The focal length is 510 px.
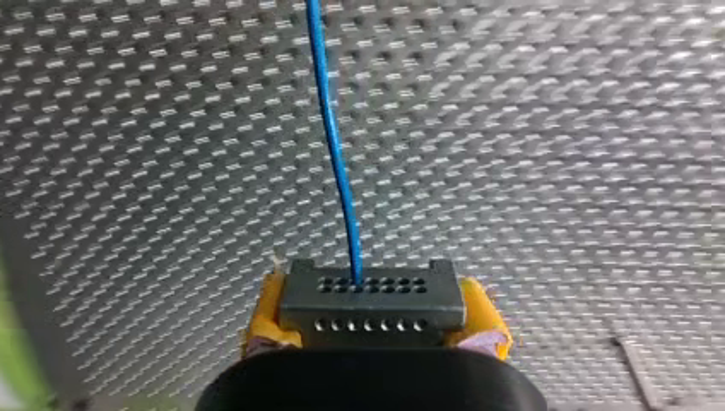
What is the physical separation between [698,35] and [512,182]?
144mm

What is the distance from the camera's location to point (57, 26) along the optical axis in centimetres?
31.9

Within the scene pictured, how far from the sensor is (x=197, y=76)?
337 millimetres

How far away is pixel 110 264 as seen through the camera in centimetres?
43.2

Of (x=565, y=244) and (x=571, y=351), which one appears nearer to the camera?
(x=565, y=244)

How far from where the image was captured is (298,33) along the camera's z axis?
320 mm

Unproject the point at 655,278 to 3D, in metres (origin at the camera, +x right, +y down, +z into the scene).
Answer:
(0.246, 0.049, 0.436)

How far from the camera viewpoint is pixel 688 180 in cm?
37.9

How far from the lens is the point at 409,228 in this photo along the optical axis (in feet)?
1.33

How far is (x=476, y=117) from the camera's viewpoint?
35.2 centimetres

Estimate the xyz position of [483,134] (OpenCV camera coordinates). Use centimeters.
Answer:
(8.3, -6.0, 35.9)

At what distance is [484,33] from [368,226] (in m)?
0.17

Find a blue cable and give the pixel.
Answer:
(334,146)

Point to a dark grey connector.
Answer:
(371, 298)

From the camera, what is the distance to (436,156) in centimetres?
36.9

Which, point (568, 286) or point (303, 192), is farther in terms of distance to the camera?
point (568, 286)

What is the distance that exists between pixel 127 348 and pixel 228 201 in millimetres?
209

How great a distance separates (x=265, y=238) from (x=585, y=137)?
250mm

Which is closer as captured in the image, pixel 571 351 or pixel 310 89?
pixel 310 89
